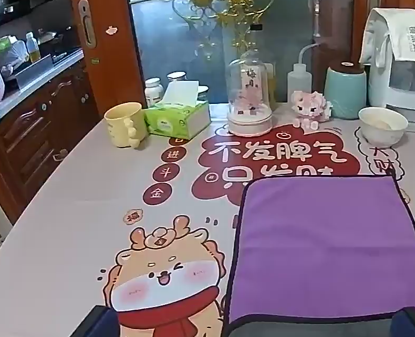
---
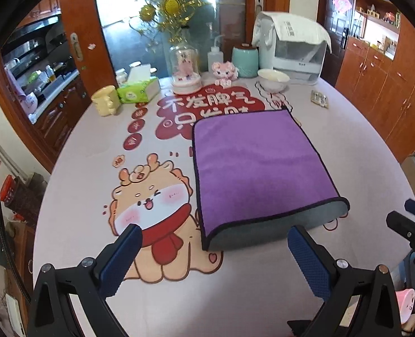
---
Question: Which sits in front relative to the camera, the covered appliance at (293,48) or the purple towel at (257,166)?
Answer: The purple towel is closer.

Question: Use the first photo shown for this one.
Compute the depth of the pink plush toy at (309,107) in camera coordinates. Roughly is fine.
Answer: Roughly 72cm from the viewpoint.

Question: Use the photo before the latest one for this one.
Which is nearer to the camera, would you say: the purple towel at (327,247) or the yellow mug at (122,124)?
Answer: Should be the purple towel.

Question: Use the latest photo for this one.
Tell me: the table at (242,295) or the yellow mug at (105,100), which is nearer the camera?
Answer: the table

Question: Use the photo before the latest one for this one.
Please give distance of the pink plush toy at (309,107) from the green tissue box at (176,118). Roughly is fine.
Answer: They're about 31cm apart.

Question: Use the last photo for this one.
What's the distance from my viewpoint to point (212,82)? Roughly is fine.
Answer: I'd say 61cm.

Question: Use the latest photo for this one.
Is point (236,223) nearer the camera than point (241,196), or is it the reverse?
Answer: Pretty sure it's point (236,223).

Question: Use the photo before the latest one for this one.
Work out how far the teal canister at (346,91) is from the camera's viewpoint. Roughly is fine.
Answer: I'd say 73cm.

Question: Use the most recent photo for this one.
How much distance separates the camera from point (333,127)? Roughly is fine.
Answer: Maybe 43cm.

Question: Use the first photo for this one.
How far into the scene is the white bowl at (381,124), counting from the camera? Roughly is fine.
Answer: 66cm, roughly.

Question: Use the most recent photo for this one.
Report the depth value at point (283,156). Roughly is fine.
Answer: It's roughly 36cm from the lens.

